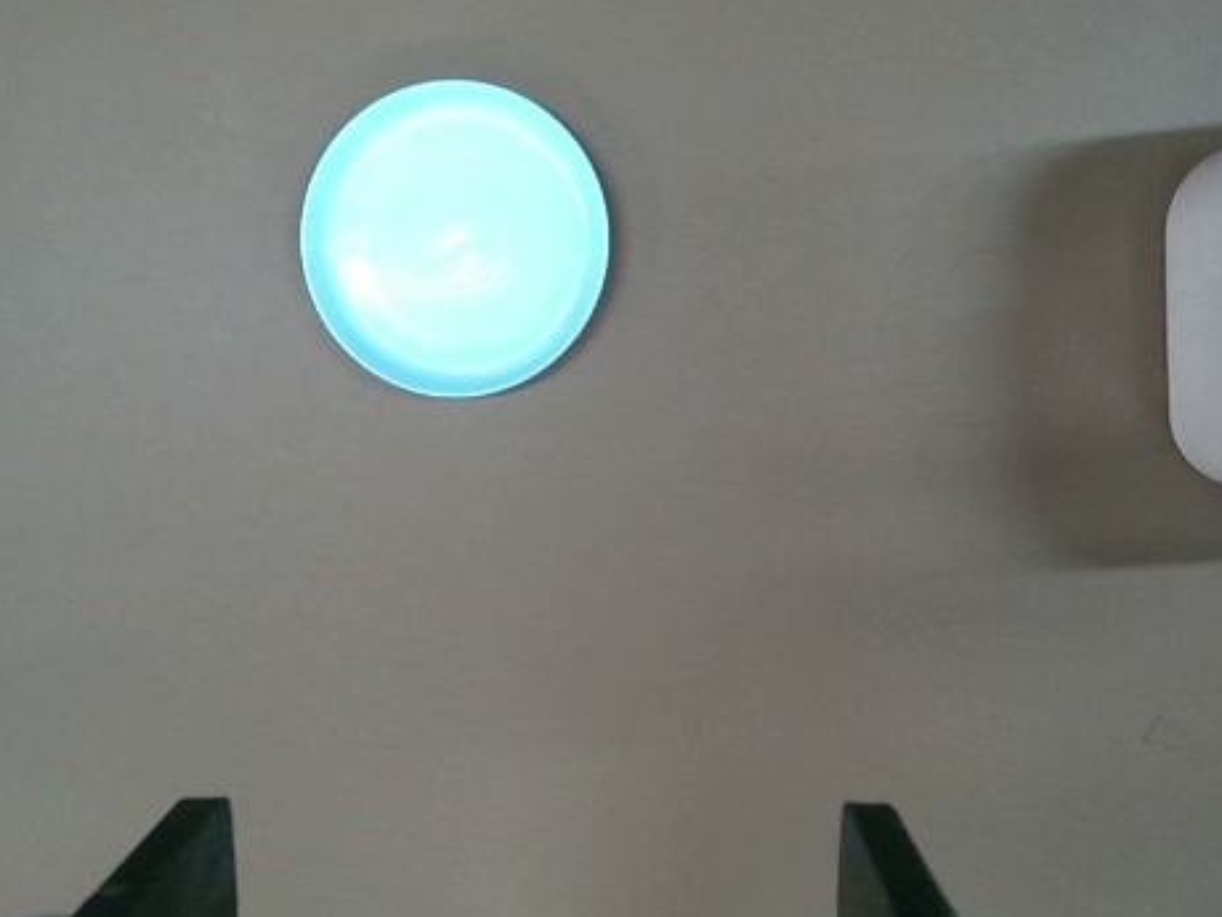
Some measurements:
The light blue plate is roughly 18.5 cm across.
Looking through the camera, the light blue plate is about 62.1 cm away.
